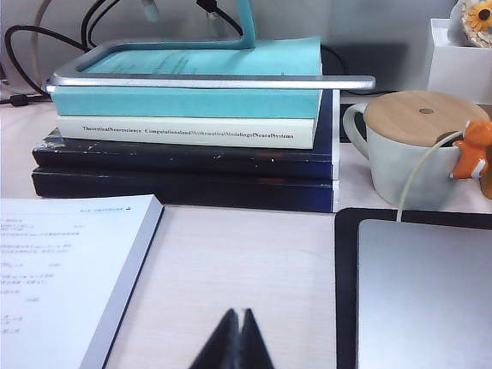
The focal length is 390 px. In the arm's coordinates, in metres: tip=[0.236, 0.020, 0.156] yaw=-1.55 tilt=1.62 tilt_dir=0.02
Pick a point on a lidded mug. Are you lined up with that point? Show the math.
Lidded mug: at (411, 151)
Spot straight below the gripper: below the image
Gap right in the image ≈ 0.106 m
Gap up in the image ≈ 0.214 m
Image right, in the arm's axes = (cos(yaw), sin(yaw)) = (cos(-1.55), sin(-1.55)) = (0.021, -1.000)
Image up, in the arm's axes = (-sin(yaw), cos(yaw)) = (1.000, 0.021)
Move = gap right × image right + gap up × image up = 0.106 × (0.021, -1.000) + 0.214 × (1.000, 0.021) = (0.216, -0.102) m
Goal = tip + move = (0.236, 0.020) + (0.216, -0.102) = (0.452, -0.082) m
Length of the move = √(0.216² + (-0.102)²) = 0.239 m
Lined up (within 0.02 m)? 0.239 ≥ 0.02, so no
